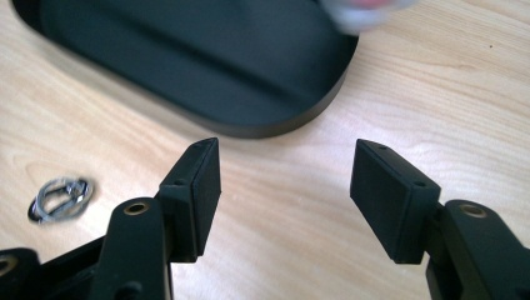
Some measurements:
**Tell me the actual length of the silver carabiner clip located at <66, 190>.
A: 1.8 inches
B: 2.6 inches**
A

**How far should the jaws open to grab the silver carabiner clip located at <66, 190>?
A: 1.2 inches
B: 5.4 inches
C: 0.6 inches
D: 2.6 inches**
A

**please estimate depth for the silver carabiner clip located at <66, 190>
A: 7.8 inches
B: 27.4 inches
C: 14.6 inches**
A

